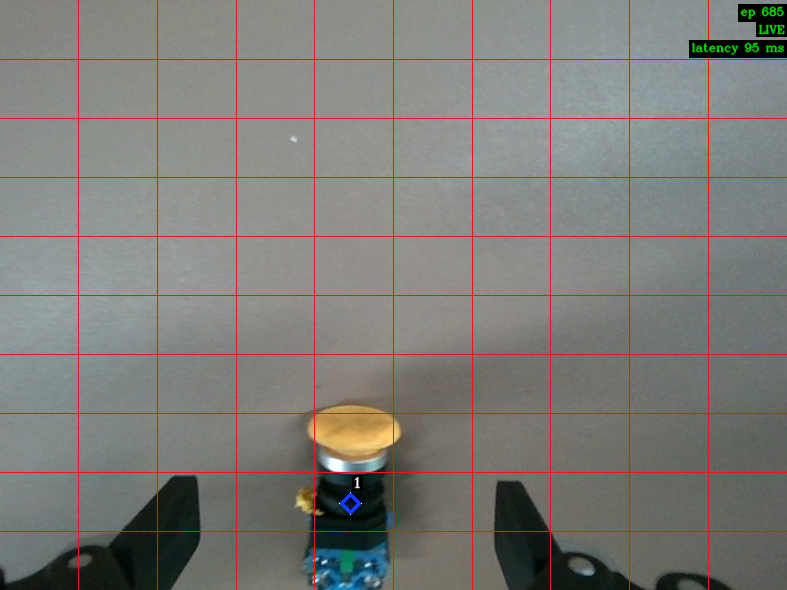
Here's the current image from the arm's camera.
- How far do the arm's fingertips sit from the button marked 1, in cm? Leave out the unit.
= 4.7
